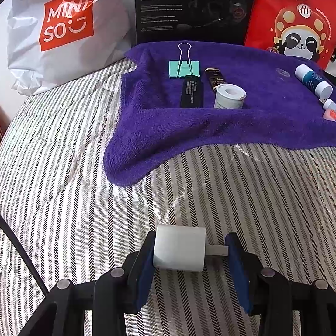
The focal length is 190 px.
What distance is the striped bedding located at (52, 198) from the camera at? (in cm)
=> 14.7 cm
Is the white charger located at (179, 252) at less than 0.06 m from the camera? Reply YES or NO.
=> NO
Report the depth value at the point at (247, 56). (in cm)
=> 26.8 cm
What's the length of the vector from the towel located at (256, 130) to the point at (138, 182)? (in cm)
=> 11.3 cm
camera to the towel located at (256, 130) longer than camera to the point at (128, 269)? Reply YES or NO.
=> YES
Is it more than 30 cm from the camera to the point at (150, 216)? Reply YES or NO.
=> NO
